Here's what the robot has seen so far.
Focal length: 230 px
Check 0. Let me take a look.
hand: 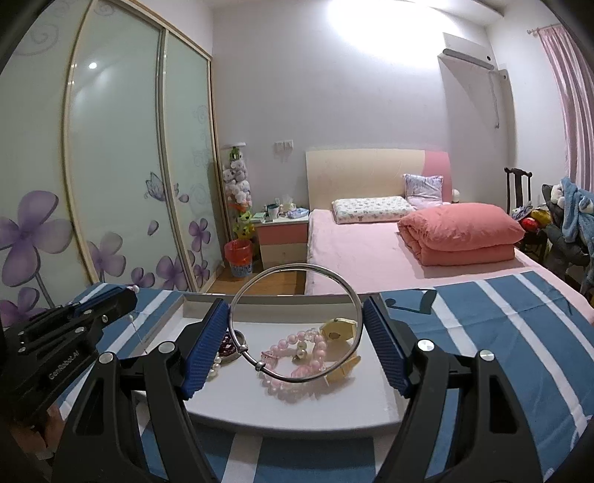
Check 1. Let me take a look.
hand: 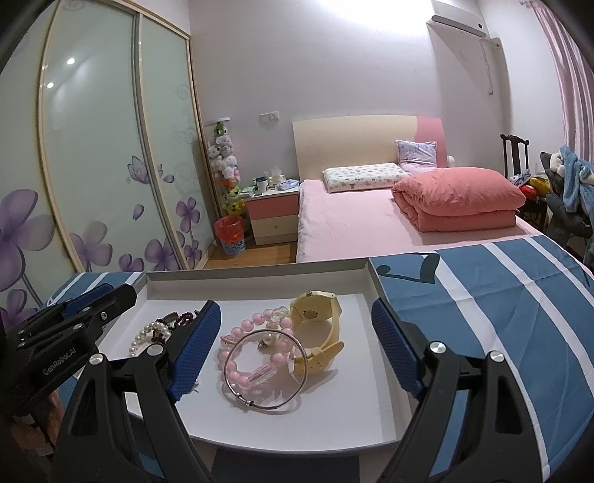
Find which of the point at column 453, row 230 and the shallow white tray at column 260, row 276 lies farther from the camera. point at column 453, row 230
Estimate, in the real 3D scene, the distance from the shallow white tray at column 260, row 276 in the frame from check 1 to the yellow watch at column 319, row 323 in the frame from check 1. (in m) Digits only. 0.10
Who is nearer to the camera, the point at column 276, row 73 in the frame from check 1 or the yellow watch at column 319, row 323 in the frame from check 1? yellow watch at column 319, row 323 in the frame from check 1
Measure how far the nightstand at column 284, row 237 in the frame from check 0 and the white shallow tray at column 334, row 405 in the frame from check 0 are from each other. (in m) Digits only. 1.82
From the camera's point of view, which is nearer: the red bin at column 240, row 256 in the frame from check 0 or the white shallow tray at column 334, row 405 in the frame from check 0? white shallow tray
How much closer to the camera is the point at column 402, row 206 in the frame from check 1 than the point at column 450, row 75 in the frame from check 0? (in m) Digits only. 0.33
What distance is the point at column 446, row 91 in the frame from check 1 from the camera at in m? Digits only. 1.59
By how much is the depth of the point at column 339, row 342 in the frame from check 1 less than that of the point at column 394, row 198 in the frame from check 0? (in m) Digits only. 1.77
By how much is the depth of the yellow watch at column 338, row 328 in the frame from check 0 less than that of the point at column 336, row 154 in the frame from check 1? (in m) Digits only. 1.67
